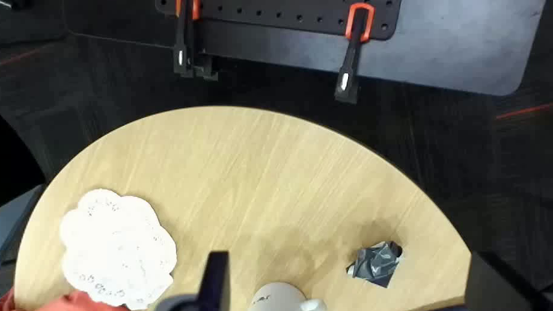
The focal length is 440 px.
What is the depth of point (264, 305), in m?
0.673
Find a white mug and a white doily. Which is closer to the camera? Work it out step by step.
White mug: pixel (278, 302), depth ≈ 69.2 cm
White doily: pixel (120, 245), depth ≈ 78.8 cm
Compare the depths: 69.2 < 78.8
Answer: white mug
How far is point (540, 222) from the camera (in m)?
1.395
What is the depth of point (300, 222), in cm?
70.9
